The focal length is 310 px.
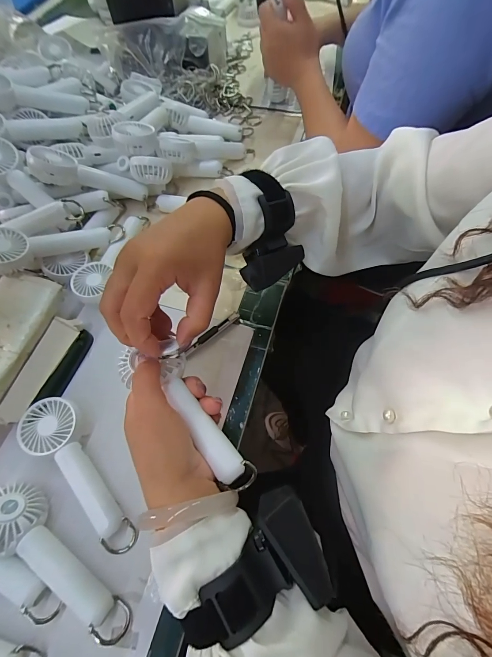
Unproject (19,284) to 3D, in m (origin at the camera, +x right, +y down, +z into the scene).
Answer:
(-0.264, -0.051, 0.365)

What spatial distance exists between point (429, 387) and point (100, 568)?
31.3 cm

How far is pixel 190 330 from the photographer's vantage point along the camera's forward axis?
0.818 ft

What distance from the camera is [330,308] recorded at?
556 mm

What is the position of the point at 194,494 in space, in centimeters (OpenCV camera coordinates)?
(-3.5, 11.2, 21.1)

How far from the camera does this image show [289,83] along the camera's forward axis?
21.21 inches

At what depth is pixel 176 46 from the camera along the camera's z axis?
1.679ft

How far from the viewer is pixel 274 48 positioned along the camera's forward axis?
0.495 metres

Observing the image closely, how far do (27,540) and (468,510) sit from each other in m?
0.332

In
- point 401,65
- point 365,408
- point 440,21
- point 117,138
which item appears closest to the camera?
point 365,408

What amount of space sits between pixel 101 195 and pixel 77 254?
9.2cm

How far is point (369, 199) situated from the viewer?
31.7cm

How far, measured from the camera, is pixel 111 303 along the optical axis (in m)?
0.227

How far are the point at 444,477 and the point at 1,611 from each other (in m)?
0.375

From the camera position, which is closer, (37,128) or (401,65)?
(401,65)

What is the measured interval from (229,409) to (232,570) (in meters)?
0.165

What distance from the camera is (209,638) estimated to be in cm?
18.3

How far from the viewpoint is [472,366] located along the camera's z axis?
0.185 m

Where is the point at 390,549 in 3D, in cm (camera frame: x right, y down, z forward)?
(8.0, 12.2, 17.3)

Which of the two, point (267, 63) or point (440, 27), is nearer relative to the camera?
point (440, 27)

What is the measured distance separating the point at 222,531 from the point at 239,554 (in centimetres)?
1.7

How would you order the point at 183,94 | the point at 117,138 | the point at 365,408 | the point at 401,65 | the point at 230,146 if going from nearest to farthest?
the point at 365,408
the point at 401,65
the point at 117,138
the point at 230,146
the point at 183,94
